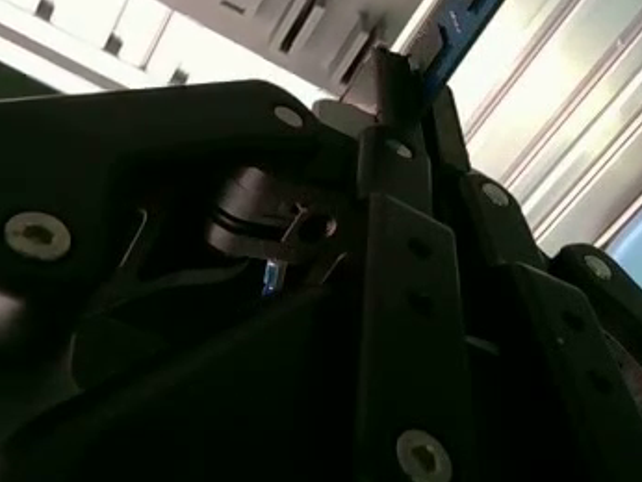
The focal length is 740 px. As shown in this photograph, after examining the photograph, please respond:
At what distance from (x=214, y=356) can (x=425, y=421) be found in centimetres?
2.2

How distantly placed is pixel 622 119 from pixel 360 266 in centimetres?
36.9

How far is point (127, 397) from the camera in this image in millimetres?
68

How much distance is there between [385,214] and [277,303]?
21mm

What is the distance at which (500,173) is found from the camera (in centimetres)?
43.7

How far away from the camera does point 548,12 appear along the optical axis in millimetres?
375

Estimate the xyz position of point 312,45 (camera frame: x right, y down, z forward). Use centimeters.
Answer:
(-0.4, -10.5, 38.6)

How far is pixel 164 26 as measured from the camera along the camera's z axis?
39.2 centimetres

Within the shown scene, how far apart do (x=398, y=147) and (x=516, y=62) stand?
297 mm

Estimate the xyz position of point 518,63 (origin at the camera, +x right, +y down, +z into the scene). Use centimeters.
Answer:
(10.9, -9.7, 39.4)

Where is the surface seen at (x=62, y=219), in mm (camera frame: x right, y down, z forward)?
(-27, -2, 77)

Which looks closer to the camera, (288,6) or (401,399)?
(401,399)

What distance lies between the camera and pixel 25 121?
86 millimetres

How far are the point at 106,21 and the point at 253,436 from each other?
0.366 metres

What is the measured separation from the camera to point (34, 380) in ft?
0.245

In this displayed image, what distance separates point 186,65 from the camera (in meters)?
0.405

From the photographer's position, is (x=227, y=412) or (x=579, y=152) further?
(x=579, y=152)

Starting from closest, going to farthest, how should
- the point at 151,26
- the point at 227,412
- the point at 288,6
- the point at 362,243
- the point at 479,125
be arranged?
the point at 227,412, the point at 362,243, the point at 288,6, the point at 151,26, the point at 479,125

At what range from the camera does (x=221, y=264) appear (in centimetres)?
11.1

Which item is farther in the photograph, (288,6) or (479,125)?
(479,125)

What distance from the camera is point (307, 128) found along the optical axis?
0.376 feet

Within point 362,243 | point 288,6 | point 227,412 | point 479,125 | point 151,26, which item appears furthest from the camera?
point 479,125
